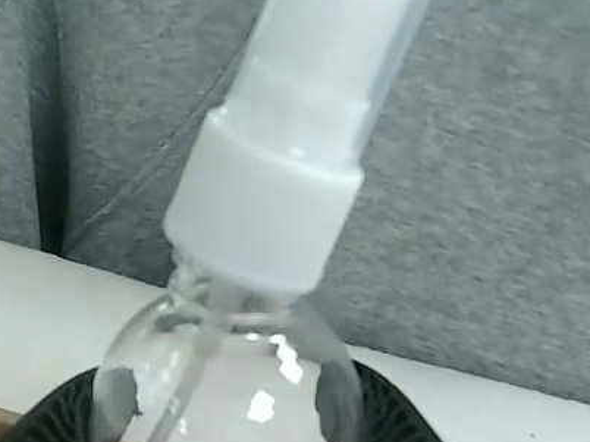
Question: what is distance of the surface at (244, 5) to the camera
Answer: The depth is 10.9 in.

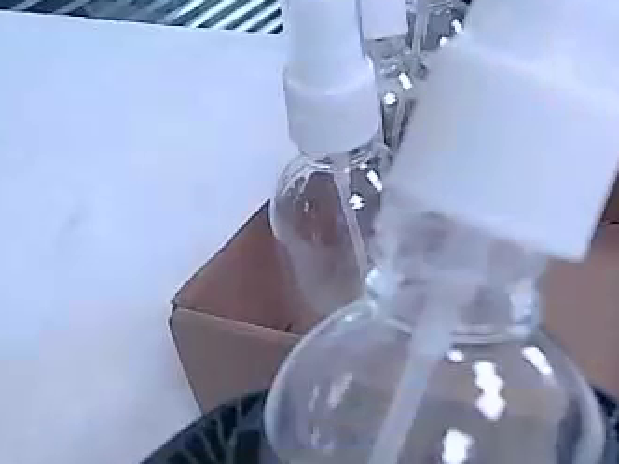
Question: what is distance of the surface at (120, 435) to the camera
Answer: The depth is 11.8 in.

